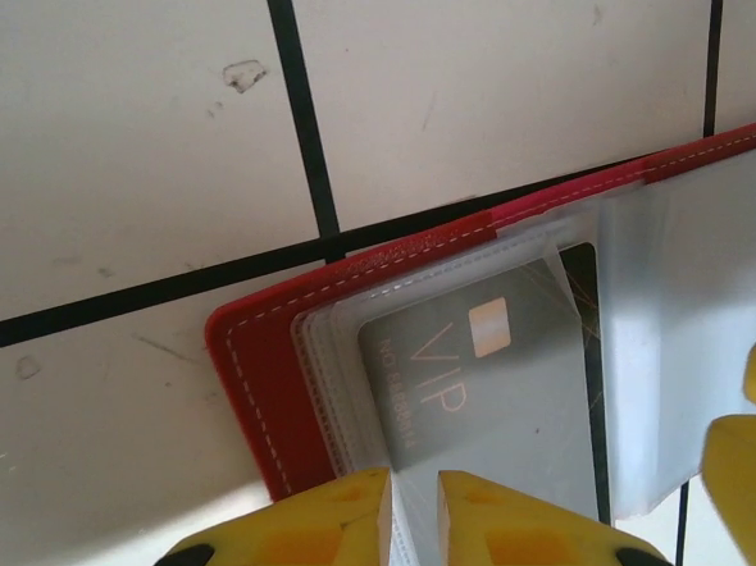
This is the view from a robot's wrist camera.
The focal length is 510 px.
> What horizontal-and-vertical displacement aligns the gripper with the red card holder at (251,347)? A rough figure will do.
Correction is 3 cm left and 3 cm up.
